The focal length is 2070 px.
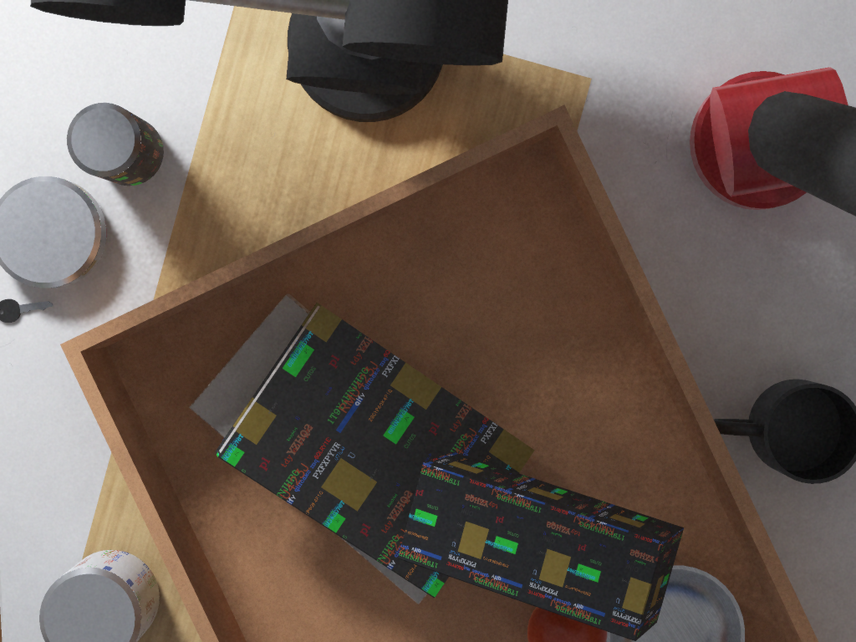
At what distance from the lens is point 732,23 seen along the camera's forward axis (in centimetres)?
160.2

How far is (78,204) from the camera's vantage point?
1569 millimetres

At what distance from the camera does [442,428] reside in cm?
153.4

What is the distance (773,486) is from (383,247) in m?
0.35

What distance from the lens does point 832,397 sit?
1.59 meters

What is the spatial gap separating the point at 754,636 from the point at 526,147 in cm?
41.8

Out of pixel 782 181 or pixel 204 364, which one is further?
pixel 204 364

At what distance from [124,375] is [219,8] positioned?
29.3cm

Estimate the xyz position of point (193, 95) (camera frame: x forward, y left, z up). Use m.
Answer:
(1.603, 0.181, 0.174)

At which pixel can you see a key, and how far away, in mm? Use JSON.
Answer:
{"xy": [17, 309], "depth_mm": 1602}

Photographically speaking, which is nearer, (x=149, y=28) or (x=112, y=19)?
(x=112, y=19)

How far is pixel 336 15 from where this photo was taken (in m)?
1.20

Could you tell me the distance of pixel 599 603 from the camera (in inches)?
56.25

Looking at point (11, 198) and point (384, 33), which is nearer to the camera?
point (384, 33)

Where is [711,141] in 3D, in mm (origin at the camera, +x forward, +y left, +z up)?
(1568, -215, 136)

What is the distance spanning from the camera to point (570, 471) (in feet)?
5.26

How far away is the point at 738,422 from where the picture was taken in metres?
1.54

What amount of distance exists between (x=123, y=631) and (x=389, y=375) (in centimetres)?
26.7
